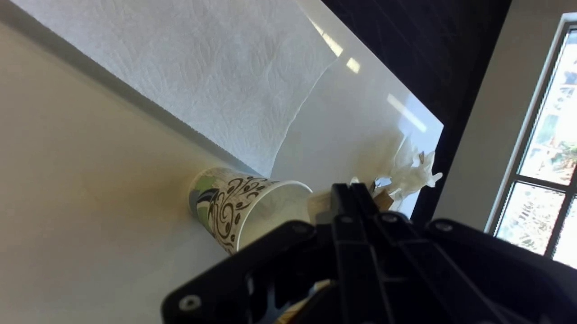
camera depth of the crumpled glove seen at <409, 175> (centimeters): 56.2
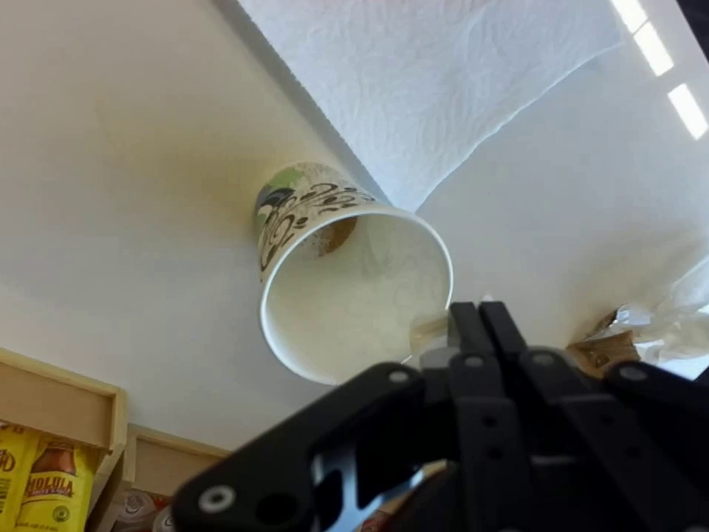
camera depth of point <101, 123> (centimeters): 28.3
